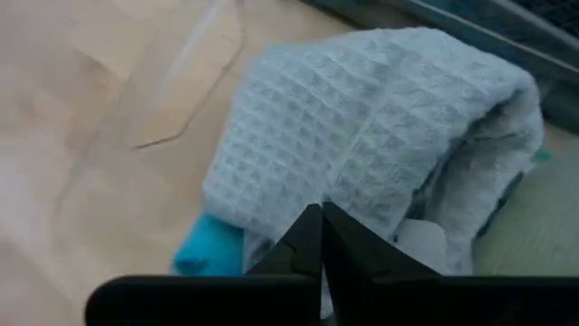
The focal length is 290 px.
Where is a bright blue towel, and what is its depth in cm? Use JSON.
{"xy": [210, 253], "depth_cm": 13.4}
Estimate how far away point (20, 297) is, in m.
0.273
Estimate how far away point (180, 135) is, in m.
0.225
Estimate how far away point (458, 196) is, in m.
0.124
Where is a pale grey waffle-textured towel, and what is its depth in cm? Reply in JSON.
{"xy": [384, 122], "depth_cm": 10.5}
